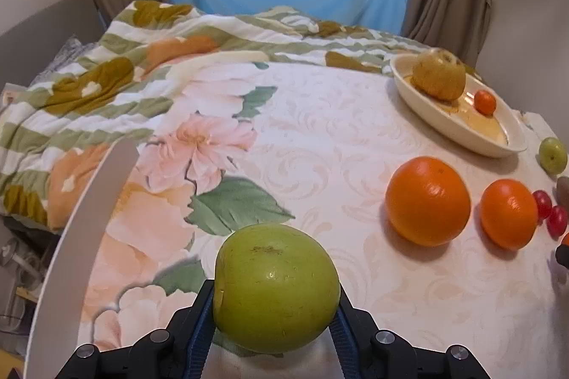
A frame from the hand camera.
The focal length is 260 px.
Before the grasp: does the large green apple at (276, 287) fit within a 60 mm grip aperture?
yes
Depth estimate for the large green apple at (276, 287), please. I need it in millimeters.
Depth: 82 mm.
